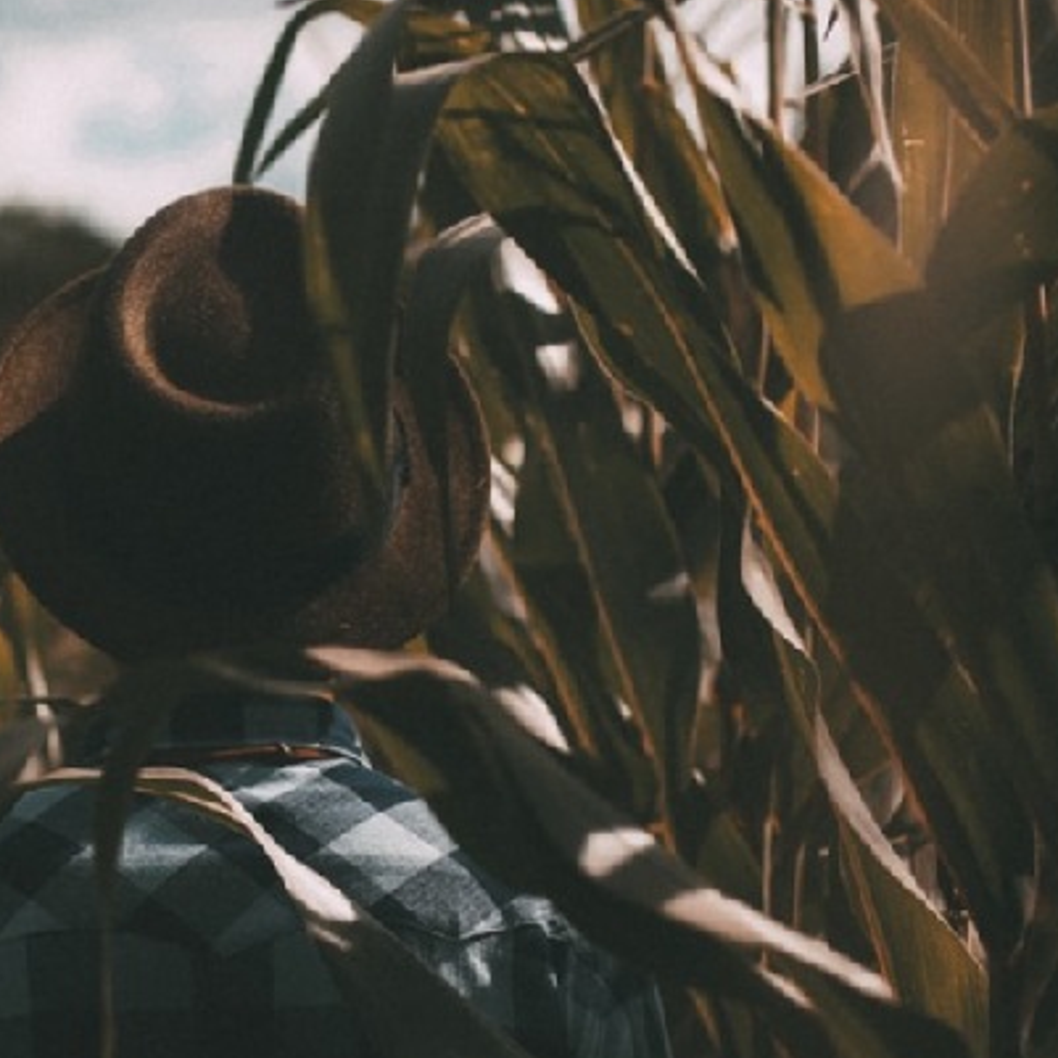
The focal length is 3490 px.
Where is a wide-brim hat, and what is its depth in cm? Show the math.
Position in the image: (217, 452)
Edges: (11, 341), (460, 579)
Size in pixels = sqrt((460 - 11)**2 + (579 - 341)**2) = 508 px
True size ~ 30.0 cm
Depth = focal length * true size / size in pixels = 3490 * 30.0 / 508 = 206.1 cm
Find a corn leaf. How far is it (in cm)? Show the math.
Position in the image: (734, 428)
Edges: (481, 72), (1027, 871)
Size in pixels = sqrt((1027 - 481)**2 + (871 - 72)**2) = 968 px
True size ~ 51.1 cm
Depth = focal length * true size / size in pixels = 3490 * 51.1 / 968 = 184.2 cm
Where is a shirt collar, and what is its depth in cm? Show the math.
Position in the image: (233, 729)
Edges: (69, 737), (354, 726)
Size in pixels = sqrt((354 - 69)**2 + (737 - 726)**2) = 285 px
True size ~ 17.3 cm
Depth = focal length * true size / size in pixels = 3490 * 17.3 / 285 = 211.8 cm
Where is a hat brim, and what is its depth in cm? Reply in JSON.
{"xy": [170, 613], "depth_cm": 204.4}
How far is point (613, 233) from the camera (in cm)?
187.1
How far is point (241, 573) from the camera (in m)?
2.02
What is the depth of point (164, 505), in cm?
200.8
